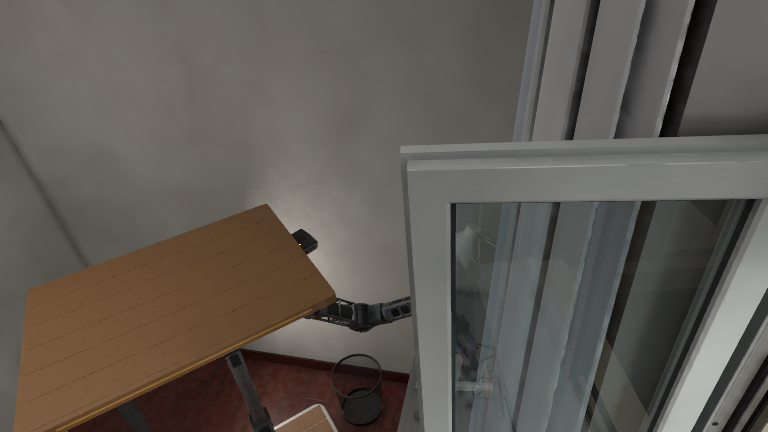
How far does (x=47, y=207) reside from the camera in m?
2.377

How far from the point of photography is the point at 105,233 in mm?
2429

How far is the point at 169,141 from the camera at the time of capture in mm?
1962

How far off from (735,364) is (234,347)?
1025 millimetres

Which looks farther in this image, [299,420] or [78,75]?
[299,420]

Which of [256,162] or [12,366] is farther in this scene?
[12,366]

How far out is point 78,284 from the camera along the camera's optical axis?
1.363m

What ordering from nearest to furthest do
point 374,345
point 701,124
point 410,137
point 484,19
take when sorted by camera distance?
point 701,124
point 484,19
point 410,137
point 374,345

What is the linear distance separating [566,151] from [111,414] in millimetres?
2908

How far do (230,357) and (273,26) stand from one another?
1.090m

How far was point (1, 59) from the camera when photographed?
1.924 metres

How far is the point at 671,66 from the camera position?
1.732 feet

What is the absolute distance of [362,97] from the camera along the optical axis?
5.356 ft

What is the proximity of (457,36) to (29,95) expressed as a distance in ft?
6.180

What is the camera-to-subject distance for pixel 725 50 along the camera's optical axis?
1.668 feet

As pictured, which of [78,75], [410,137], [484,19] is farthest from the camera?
[78,75]

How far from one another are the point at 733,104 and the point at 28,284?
2880 mm

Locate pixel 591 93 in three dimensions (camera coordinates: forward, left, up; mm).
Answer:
(607, -277, 164)

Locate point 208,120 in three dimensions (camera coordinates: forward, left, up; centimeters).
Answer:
(185.0, 71.6, 38.9)

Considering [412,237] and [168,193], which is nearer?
[412,237]

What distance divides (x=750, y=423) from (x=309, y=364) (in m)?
2.236

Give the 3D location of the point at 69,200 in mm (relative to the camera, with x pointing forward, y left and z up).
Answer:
(2344, 1625, 80)

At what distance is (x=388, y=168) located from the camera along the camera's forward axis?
177.7 centimetres
